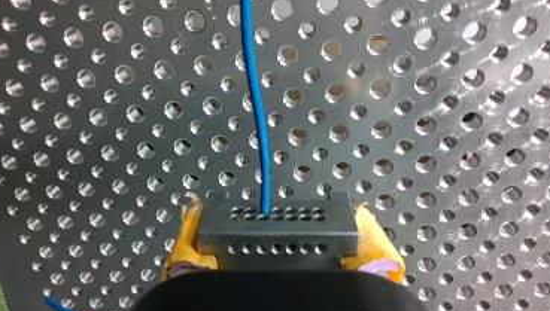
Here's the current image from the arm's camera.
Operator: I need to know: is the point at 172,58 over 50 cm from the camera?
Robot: Nope
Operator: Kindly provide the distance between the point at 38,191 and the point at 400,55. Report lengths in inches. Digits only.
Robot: 8.1
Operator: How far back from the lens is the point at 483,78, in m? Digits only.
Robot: 0.202
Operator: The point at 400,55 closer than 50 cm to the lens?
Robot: Yep
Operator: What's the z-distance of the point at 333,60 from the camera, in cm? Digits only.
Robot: 20.5
